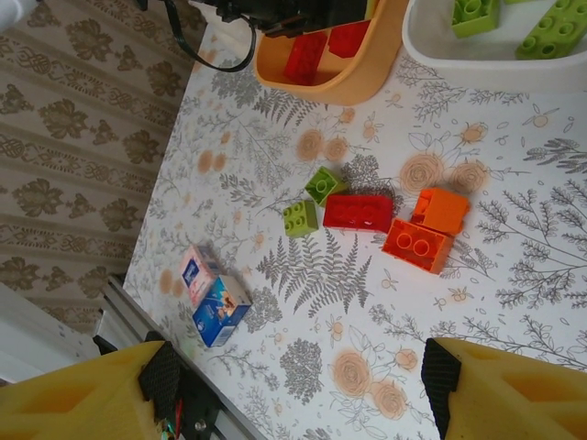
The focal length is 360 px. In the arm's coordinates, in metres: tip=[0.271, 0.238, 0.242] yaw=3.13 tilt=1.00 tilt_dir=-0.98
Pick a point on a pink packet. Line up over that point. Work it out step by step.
Pink packet: at (200, 273)
Going straight down, the gripper lands at: (506, 342)
Error right in the image ≈ -0.338 m
Error up in the image ≈ 0.089 m
Image right, in the arm's axes = (cos(yaw), sin(yaw)) = (cos(3.13), sin(3.13)) = (-1.000, 0.012)
Image up, in the arm's axes = (-sin(yaw), cos(yaw)) = (-0.012, -1.000)
Move = error right × image right + error up × image up = -0.338 × (-1.000, 0.012) + 0.089 × (-0.012, -1.000) = (0.337, -0.093) m
Target = tip + move = (0.271, 0.238) + (0.337, -0.093) = (0.608, 0.145) m
Distance to move = √(0.337² + (-0.093)²) = 0.350 m
Lined up to begin with (within 0.02 m)? 0.350 ≥ 0.02, so no
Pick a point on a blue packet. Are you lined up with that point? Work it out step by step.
Blue packet: at (220, 310)
Going straight down, the gripper lands at: (506, 342)
Error right in the image ≈ -0.294 m
Error up in the image ≈ 0.040 m
Image right, in the arm's axes = (cos(yaw), sin(yaw)) = (cos(3.13), sin(3.13)) = (-1.000, 0.012)
Image up, in the arm's axes = (-sin(yaw), cos(yaw)) = (-0.012, -1.000)
Move = error right × image right + error up × image up = -0.294 × (-1.000, 0.012) + 0.040 × (-0.012, -1.000) = (0.294, -0.044) m
Target = tip + move = (0.271, 0.238) + (0.294, -0.044) = (0.565, 0.194) m
Distance to move = √(0.294² + (-0.044)²) = 0.297 m
Lined up (within 0.02 m)? 0.297 ≥ 0.02, so no
